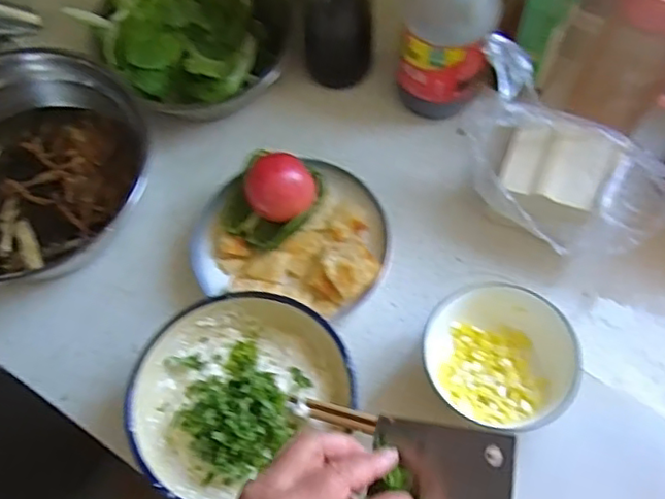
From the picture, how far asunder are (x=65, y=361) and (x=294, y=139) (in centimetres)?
31.6

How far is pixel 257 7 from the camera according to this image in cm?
72.4

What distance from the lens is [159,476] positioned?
1.526ft

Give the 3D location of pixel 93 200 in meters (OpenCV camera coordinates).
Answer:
(-0.233, -0.045, 0.629)

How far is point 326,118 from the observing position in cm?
70.7

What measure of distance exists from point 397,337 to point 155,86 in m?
0.354

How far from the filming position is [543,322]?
1.716 feet

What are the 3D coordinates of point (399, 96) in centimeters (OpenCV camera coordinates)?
(7.3, -16.5, 72.6)

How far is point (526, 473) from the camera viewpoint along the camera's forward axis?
505 mm

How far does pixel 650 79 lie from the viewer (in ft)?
1.991

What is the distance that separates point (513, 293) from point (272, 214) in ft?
0.727

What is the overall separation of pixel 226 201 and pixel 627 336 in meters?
0.386

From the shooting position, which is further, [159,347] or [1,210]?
[1,210]

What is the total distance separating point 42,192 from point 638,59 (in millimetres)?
568

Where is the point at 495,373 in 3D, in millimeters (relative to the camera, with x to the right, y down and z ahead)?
(134, 104, 530)

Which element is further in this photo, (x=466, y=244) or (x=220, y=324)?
(x=466, y=244)

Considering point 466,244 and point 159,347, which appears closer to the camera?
point 159,347

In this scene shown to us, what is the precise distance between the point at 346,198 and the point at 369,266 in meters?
0.089

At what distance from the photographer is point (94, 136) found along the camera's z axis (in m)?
0.685

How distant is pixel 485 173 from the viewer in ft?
1.842

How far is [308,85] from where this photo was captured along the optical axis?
0.716 metres
